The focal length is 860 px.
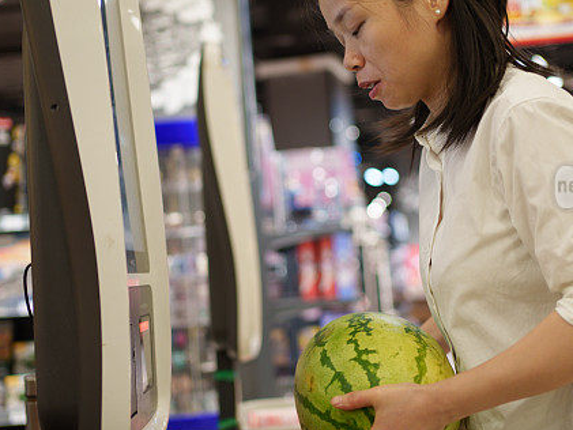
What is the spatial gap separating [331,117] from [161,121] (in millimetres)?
9003

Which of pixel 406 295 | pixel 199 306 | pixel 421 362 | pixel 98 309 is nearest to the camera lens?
pixel 98 309

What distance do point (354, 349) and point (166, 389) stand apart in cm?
35

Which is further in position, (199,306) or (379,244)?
(379,244)

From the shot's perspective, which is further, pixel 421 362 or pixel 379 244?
pixel 379 244

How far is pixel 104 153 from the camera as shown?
1.11 metres

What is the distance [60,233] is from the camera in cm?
112

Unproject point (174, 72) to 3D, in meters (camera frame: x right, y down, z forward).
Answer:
(-0.76, -0.98, 5.89)

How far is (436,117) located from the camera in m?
1.40

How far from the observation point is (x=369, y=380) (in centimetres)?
127

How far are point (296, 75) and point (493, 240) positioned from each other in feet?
44.3

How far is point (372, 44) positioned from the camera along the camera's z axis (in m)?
1.38

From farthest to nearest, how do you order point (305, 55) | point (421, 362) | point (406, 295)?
point (406, 295), point (305, 55), point (421, 362)

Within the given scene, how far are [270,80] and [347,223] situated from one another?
6.65 m

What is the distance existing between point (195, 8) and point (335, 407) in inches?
209

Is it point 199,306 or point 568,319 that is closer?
point 568,319

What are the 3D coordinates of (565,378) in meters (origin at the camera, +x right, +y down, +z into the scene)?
(0.37, 0.22, 1.14)

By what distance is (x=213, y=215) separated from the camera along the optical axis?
3197 mm

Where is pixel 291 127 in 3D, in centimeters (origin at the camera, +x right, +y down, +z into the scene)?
(10, -149, 1453)

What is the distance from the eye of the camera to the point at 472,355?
1.30 meters

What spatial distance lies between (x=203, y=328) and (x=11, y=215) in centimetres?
153

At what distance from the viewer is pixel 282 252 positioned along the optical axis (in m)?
7.98

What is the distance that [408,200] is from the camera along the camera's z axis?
32595mm
